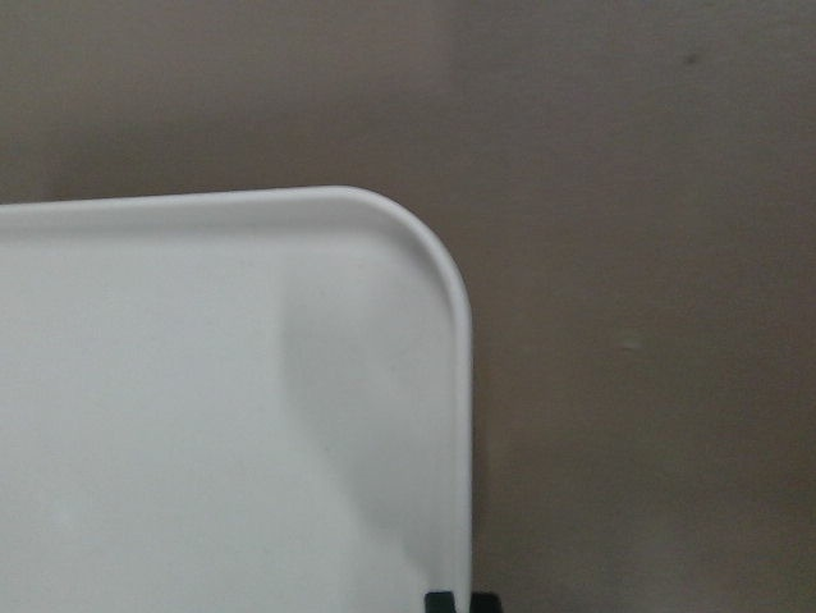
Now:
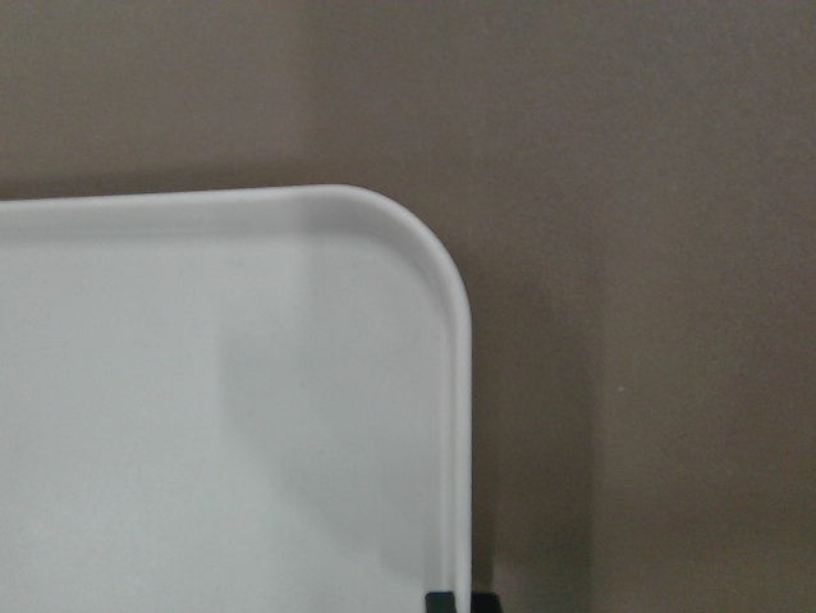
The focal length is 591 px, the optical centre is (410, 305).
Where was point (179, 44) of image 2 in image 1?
out of view
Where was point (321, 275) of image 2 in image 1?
out of view
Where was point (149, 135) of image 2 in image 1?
out of view
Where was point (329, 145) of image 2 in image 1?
out of view
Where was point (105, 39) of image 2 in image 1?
out of view
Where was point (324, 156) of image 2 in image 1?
out of view
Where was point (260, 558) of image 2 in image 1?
out of view
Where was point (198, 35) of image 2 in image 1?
out of view
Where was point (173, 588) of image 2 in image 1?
out of view
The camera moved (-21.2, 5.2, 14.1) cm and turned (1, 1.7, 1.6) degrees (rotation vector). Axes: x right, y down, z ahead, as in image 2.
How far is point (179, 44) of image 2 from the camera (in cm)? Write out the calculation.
Match in image 1: out of view, so can't triangulate
Estimated depth ≈ 17.7 cm
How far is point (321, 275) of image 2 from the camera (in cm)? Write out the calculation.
Match in image 1: out of view, so can't triangulate
Estimated depth ≈ 16.6 cm
